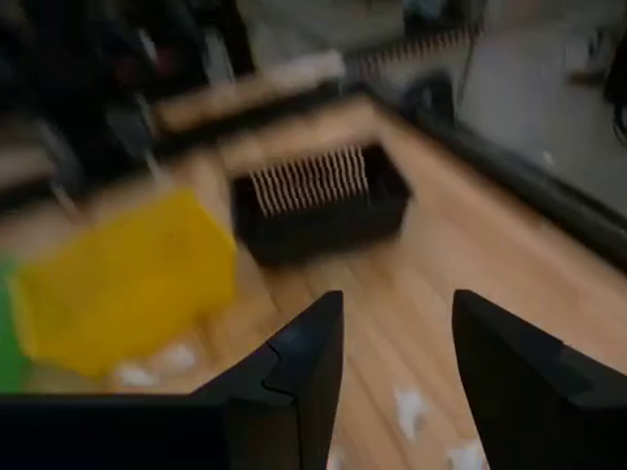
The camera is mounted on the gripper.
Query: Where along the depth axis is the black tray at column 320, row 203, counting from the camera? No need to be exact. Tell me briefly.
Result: From the viewpoint of this photo, the black tray at column 320, row 203 is 44cm away.
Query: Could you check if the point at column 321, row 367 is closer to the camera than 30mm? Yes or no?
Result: no
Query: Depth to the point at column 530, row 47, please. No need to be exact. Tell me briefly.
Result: Looking through the camera, the point at column 530, row 47 is about 250cm away.
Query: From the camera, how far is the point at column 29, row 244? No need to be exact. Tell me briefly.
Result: Looking through the camera, the point at column 29, row 244 is about 47cm away.
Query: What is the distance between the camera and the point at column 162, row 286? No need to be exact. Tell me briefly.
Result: The depth of the point at column 162, row 286 is 32cm.
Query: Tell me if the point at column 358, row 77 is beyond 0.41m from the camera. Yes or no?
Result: yes
